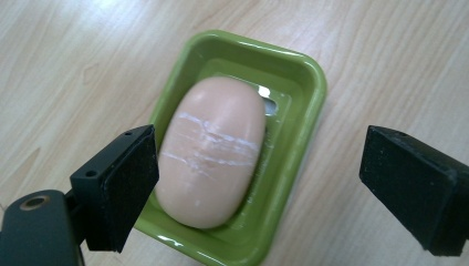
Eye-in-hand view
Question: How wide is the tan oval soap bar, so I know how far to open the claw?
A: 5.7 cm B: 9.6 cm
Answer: A

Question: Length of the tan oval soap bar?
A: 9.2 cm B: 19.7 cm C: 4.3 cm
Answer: A

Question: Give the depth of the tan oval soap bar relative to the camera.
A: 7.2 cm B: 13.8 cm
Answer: B

